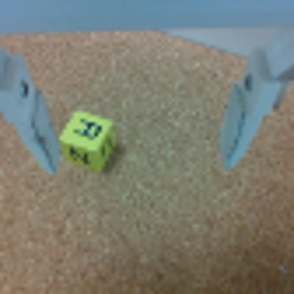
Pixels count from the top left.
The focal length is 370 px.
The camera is 28.8 cm above the table.
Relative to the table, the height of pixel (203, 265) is 0.0 cm.
